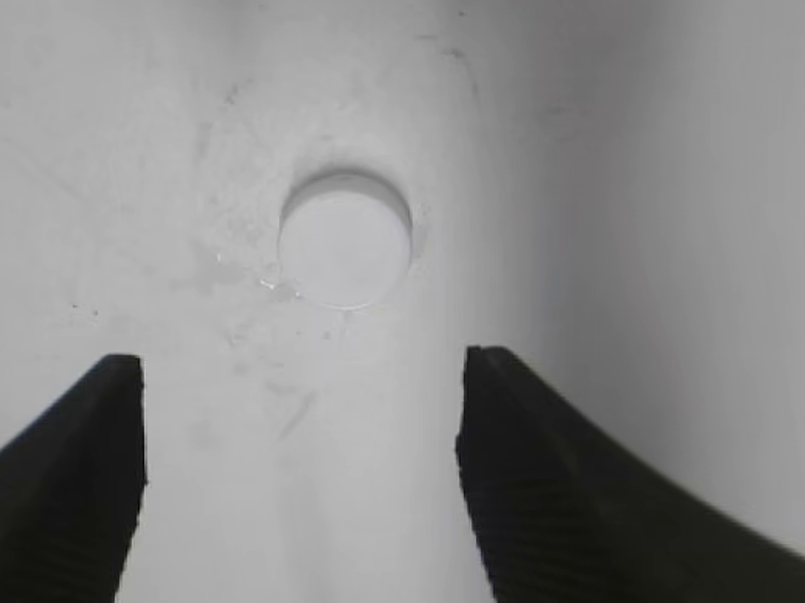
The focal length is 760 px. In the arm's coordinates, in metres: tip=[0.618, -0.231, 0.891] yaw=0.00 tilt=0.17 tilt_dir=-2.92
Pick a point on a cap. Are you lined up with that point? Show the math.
Cap: pixel (345, 241)
Going straight down, the gripper lands at: (358, 174)
Offset right in the picture ≈ -0.003 m
Offset up in the picture ≈ -0.019 m
Picture right, in the arm's axes = (cos(yaw), sin(yaw)) = (cos(0.00), sin(0.00)) = (1.000, 0.000)
Picture up, in the arm's axes = (-sin(yaw), cos(yaw)) = (0.000, 1.000)
Move = offset right · picture right + offset up · picture up = -0.003 · (1.000, 0.000) + (-0.019) · (0.000, 1.000) = (-0.003, -0.019) m
Goal = tip + move = (0.618, -0.231) + (-0.003, -0.019) = (0.615, -0.250) m
Distance to move = √((-0.003)² + (-0.019)²) = 0.019 m
Lined up (within 0.02 m)? 0.019 < 0.02, so yes
